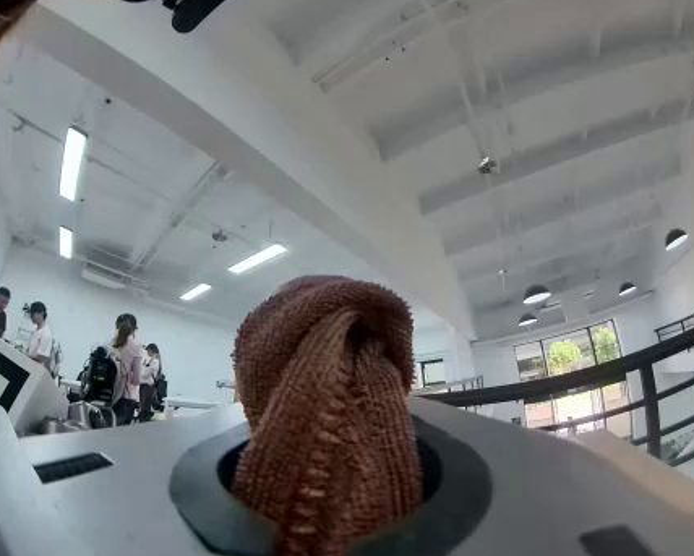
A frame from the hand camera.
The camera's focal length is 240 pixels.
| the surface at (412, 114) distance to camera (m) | 2.51 |
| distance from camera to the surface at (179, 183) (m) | 2.96 |
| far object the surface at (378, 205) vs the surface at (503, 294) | surface at (503, 294) |
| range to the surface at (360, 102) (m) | 2.35 |
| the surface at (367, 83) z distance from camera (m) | 2.14 |
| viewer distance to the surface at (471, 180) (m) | 3.59 |
